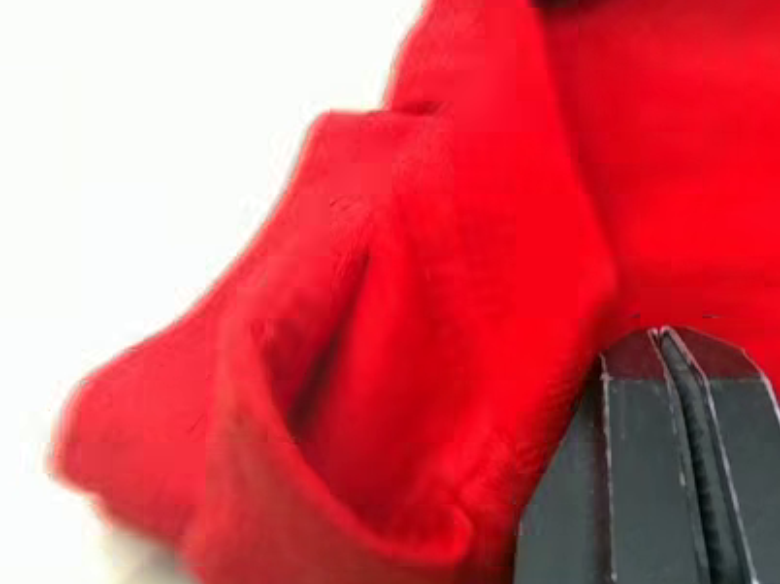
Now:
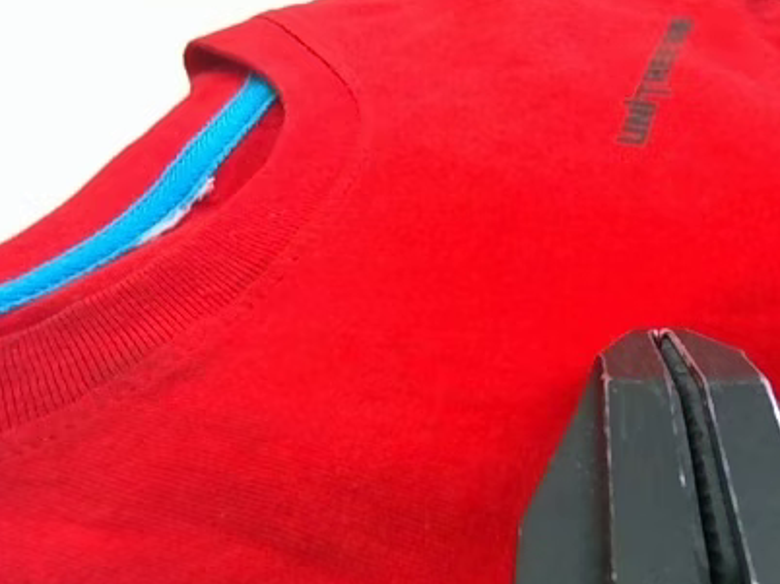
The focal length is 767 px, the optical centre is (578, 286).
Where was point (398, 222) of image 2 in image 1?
[674, 175]
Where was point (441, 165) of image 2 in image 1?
[697, 113]
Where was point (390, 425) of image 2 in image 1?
hidden
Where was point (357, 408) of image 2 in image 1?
hidden
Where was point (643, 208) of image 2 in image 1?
out of view
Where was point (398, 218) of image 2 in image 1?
[672, 171]
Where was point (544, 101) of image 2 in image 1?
[779, 34]
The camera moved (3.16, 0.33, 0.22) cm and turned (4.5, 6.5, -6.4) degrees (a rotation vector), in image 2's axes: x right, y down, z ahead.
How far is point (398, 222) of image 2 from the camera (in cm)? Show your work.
In image 1: (674, 175)
Lens distortion: small
Without the rotation = (674, 175) rotated by (-4.5, -6.5, 6.4) degrees = (594, 243)
Shift in x = 594 - 398 = 196 px
Pixels from centre = 594 - 578 = 16 px
Depth = (focal length × move right - pixels from centre × move ahead) / shift = (767 × 3.16 - 16 × 0.22) / 196 = (2423.72 - 3.52) / 196 = 2420.2 / 196 = 12.3 cm
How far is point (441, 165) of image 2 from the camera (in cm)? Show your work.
In image 1: (697, 113)
Lens distortion: small
Without the rotation = (697, 113) rotated by (-4.5, -6.5, 6.4) degrees = (623, 186)
Shift in x = 623 - 441 = 182 px
Pixels from centre = 623 - 578 = 45 px
Depth = (focal length × move right - pixels from centre × move ahead) / shift = (767 × 3.16 - 45 × 0.22) / 182 = (2423.72 - 9.9) / 182 = 2413.82 / 182 = 13.3 cm
